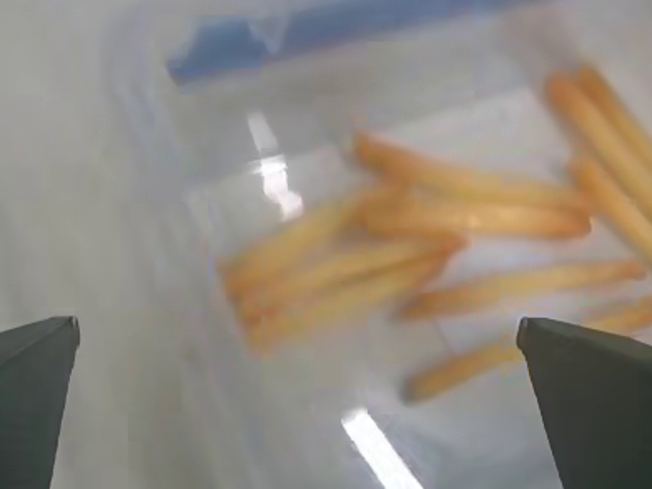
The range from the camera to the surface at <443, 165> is 0.213 meters.
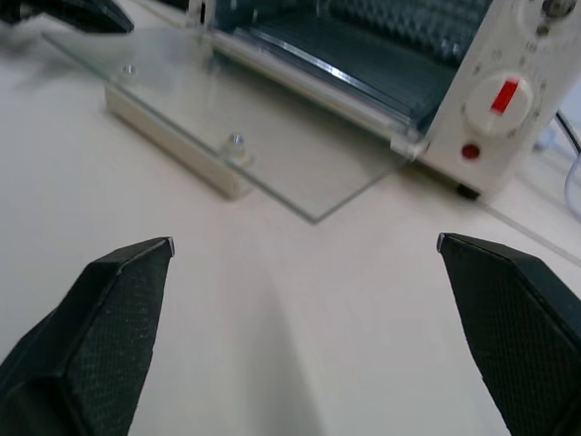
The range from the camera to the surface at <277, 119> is 0.344 meters.
